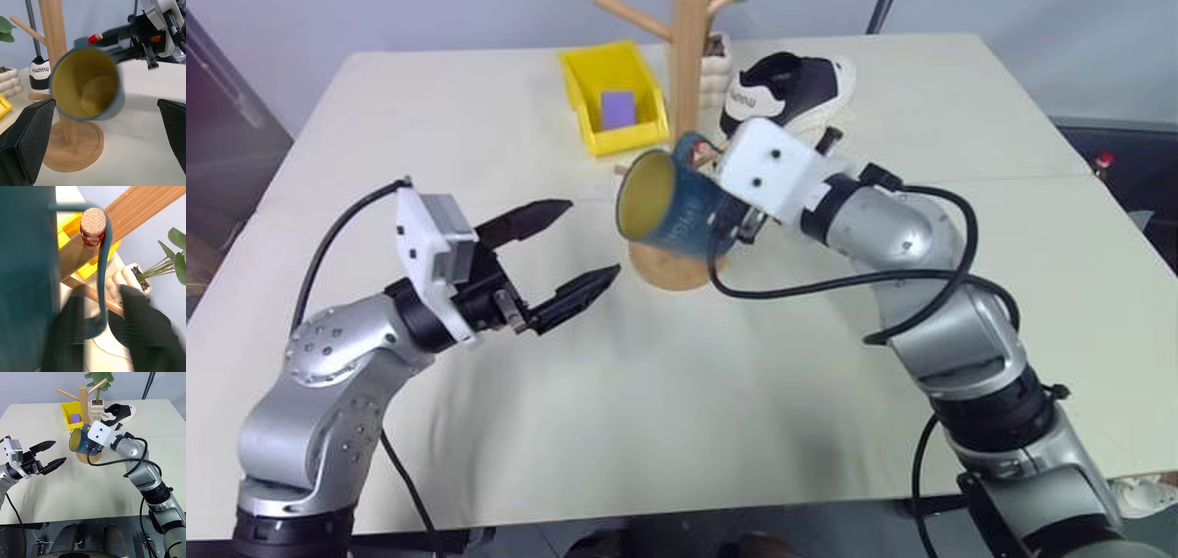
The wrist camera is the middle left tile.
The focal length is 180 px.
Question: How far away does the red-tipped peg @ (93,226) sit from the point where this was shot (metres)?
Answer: 0.067

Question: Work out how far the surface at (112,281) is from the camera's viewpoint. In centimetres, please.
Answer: 43.1

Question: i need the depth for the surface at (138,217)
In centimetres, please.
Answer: 11.2

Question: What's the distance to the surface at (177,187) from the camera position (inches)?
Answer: 4.0

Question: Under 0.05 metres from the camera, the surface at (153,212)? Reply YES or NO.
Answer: NO

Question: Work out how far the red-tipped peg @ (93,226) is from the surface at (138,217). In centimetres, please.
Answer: 5.6

